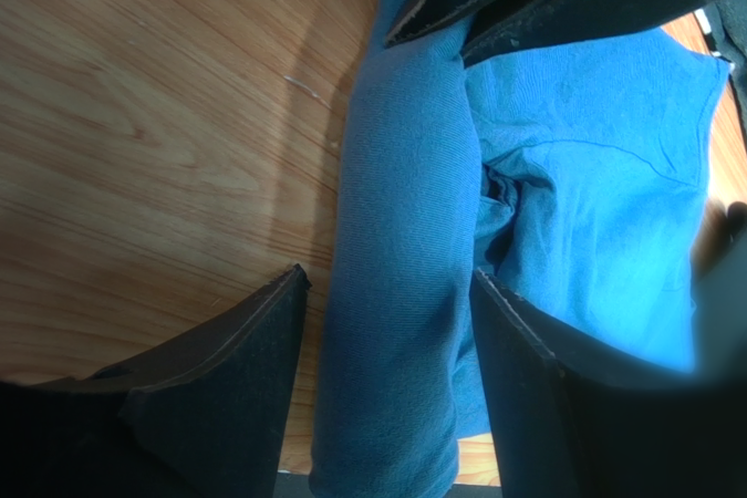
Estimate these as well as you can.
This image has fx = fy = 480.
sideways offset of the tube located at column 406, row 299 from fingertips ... Right 0.005m
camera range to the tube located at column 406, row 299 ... 0.137m
